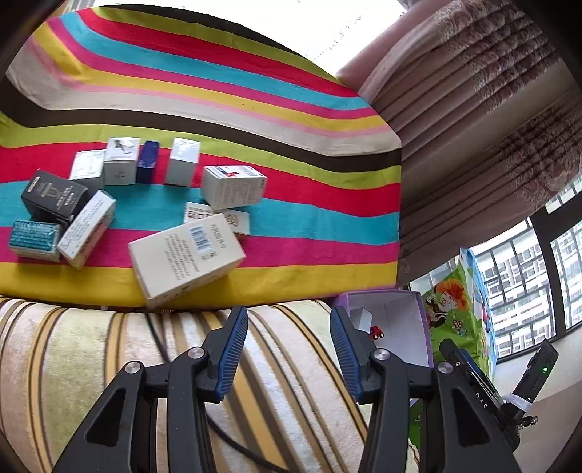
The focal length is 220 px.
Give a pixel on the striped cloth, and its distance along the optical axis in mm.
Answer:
[291,91], 468 mm

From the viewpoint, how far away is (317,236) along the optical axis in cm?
35.1

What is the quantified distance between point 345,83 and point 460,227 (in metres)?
0.731

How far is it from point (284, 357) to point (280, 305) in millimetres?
95

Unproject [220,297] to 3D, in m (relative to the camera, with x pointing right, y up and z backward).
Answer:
(-0.070, -0.048, -0.227)

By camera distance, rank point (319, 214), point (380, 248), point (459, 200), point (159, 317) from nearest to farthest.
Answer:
1. point (159, 317)
2. point (319, 214)
3. point (380, 248)
4. point (459, 200)

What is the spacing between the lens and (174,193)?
0.783 ft

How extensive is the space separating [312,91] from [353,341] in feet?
2.078

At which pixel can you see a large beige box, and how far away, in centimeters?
(186, 258), 17.0 centimeters

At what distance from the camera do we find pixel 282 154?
0.392 metres

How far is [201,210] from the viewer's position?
23.4 cm

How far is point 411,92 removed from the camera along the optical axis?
1.437 feet

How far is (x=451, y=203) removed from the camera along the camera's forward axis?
772mm

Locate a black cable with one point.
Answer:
(160,342)

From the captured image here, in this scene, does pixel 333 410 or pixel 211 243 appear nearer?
pixel 333 410

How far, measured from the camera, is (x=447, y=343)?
186 mm

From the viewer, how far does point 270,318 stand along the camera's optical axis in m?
0.216

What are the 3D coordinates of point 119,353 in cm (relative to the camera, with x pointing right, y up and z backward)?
(-11.4, -6.9, -11.0)

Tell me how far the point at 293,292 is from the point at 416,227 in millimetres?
894

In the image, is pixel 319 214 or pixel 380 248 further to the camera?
pixel 380 248
